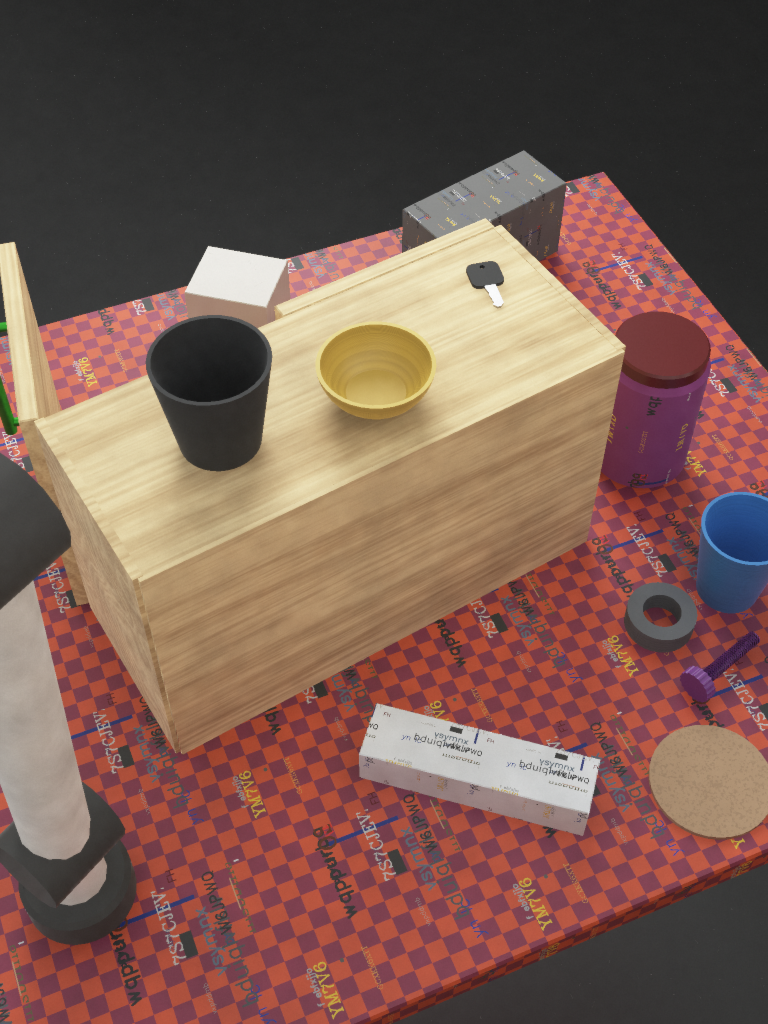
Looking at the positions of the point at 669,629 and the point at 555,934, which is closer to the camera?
the point at 555,934

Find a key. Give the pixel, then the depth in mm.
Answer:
[487, 279], 1039 mm

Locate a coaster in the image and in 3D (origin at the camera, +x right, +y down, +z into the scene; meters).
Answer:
(710, 782), at (0.251, 0.208, 1.033)

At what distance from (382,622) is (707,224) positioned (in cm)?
201.2

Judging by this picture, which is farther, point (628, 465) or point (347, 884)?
point (628, 465)

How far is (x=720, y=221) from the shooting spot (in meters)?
2.846

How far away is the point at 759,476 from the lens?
1226 millimetres

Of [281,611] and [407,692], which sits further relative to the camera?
[407,692]

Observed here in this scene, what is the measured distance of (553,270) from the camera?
1397mm

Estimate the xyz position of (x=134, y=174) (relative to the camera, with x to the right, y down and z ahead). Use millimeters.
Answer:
(-545, -738, 2940)

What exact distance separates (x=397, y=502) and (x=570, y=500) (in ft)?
0.665

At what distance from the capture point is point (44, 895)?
89.0 cm

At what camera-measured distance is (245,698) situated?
104.5 centimetres

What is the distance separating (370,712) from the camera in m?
1.075

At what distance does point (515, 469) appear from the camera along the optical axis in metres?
1.028

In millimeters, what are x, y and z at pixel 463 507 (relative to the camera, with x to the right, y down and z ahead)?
(61, -3, 1025)

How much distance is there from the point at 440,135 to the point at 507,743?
2.257 metres

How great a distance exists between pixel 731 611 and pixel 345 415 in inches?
15.53

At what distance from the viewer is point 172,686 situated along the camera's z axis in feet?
3.198
